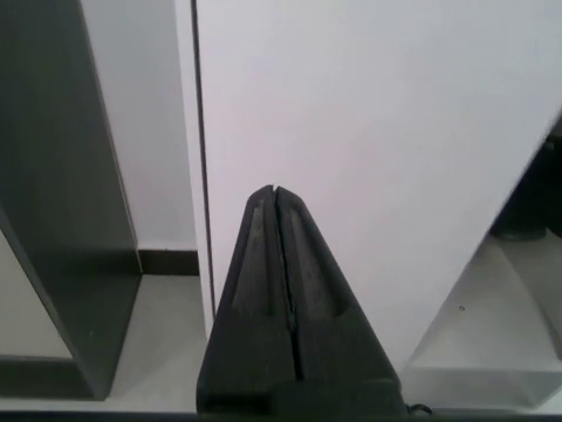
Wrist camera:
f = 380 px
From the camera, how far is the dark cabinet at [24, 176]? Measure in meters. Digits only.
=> 0.333
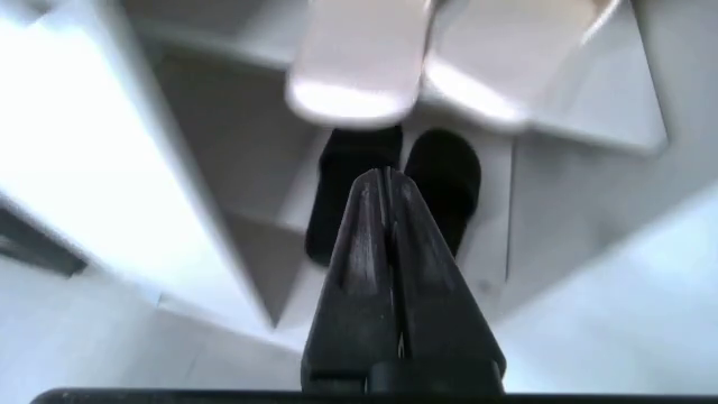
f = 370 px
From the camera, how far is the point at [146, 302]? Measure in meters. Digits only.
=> 0.703
